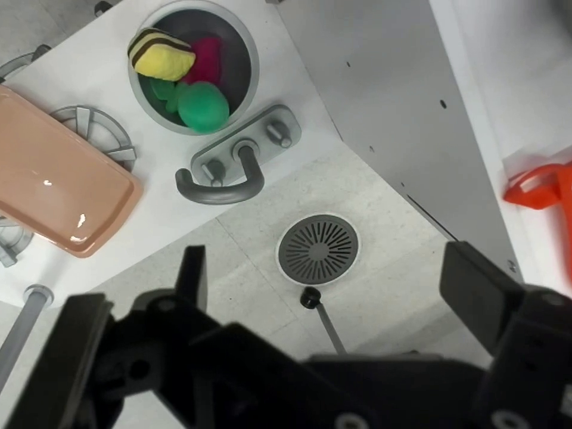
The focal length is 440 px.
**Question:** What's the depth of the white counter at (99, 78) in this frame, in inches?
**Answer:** The distance from the camera to the white counter at (99, 78) is 20.8 in.

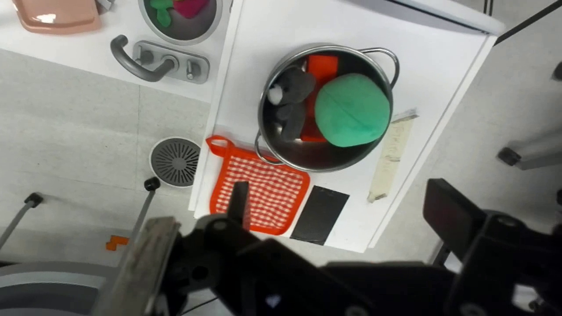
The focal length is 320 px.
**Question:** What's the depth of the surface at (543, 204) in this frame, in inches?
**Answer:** The distance from the camera to the surface at (543, 204) is 57.5 in.

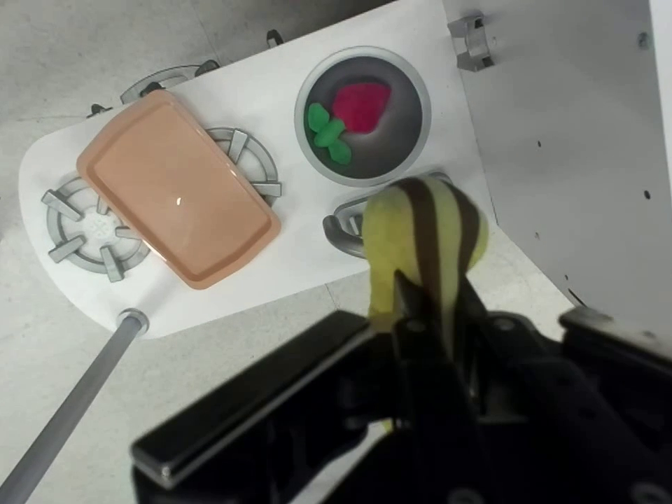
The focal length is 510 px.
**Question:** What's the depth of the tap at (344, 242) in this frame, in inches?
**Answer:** The distance from the camera to the tap at (344, 242) is 20.4 in.

